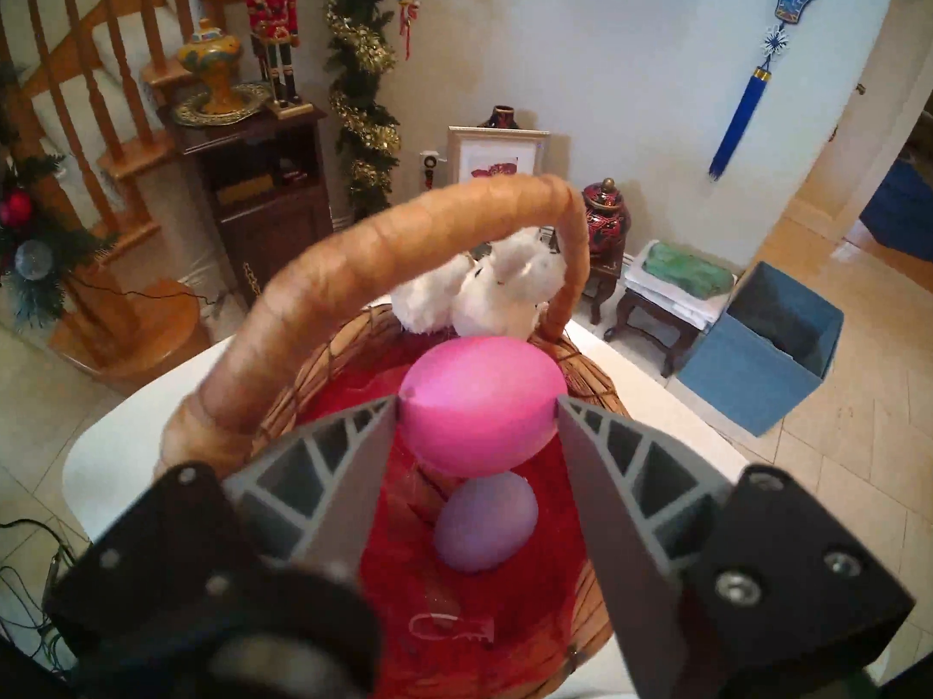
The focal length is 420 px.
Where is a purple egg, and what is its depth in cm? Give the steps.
Pixel: (483, 529)
Edges: (444, 562), (527, 482)
Span in the image = √((527 − 444)² + (562 − 482)²) = 115 px
Actual span ≈ 5.2 cm
Depth = focal length × actual span ÷ span in the image = 420 × 5.2 ÷ 115 = 19.0 cm
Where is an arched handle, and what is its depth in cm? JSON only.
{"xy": [349, 255], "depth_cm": 6.9}
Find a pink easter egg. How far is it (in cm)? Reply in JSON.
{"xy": [481, 403], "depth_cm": 10.8}
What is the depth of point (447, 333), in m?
0.275
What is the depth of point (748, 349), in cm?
110.5
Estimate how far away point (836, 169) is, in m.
1.946
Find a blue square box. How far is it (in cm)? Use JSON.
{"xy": [761, 351], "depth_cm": 108.0}
